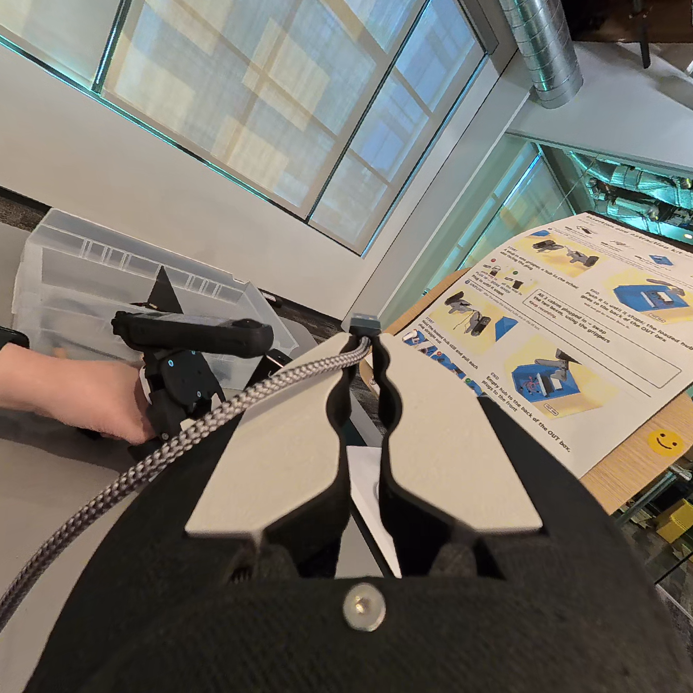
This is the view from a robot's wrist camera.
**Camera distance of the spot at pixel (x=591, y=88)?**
2722mm from the camera.

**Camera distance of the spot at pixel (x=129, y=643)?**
50mm from the camera.

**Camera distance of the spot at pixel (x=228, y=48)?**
2383mm from the camera.

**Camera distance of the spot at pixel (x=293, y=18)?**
2444mm from the camera.

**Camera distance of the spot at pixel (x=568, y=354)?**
379mm from the camera.

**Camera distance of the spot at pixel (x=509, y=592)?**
49mm from the camera.

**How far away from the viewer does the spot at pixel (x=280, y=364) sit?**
Maybe 319mm.

